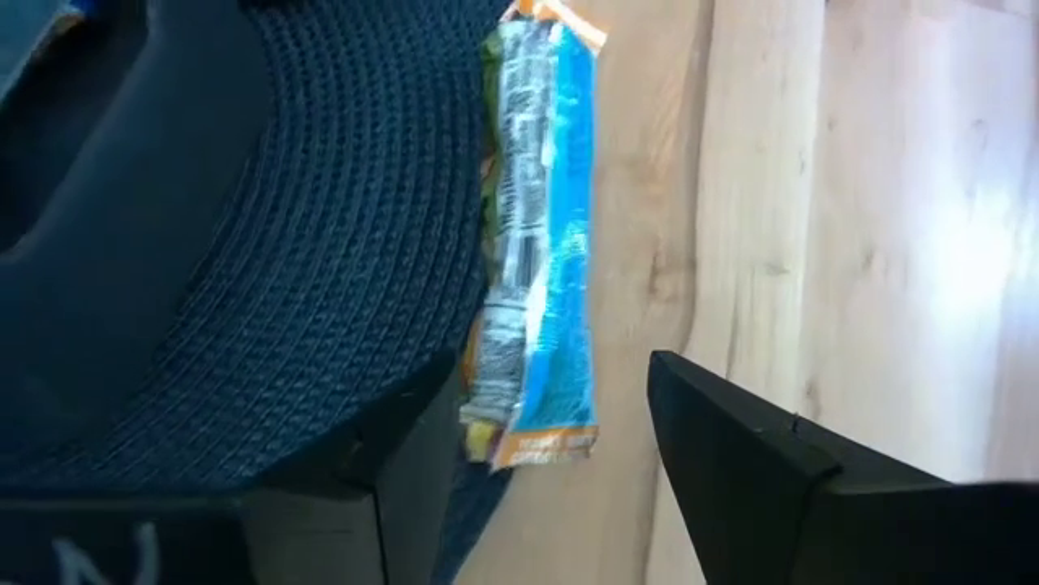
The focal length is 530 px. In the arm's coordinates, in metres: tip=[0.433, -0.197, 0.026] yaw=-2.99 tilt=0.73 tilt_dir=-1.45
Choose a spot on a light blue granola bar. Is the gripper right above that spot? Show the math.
Light blue granola bar: pixel (536, 244)
Going straight down, the gripper lands at: (563, 386)
Offset right in the image ≈ -0.006 m
Offset up in the image ≈ 0.030 m
Image right, in the arm's axes = (cos(yaw), sin(yaw)) = (cos(-2.99), sin(-2.99)) = (-0.989, -0.151)
Image up, in the arm's axes = (-sin(yaw), cos(yaw)) = (0.151, -0.989)
Move = offset right · image right + offset up · image up = -0.006 · (-0.989, -0.151) + 0.030 · (0.151, -0.989) = (0.010, -0.029) m
Goal = tip + move = (0.433, -0.197) + (0.010, -0.029) = (0.443, -0.226) m
Length of the move = √(0.010² + (-0.029)²) = 0.031 m
Lined up (within 0.02 m)? 0.031 ≥ 0.02, so no
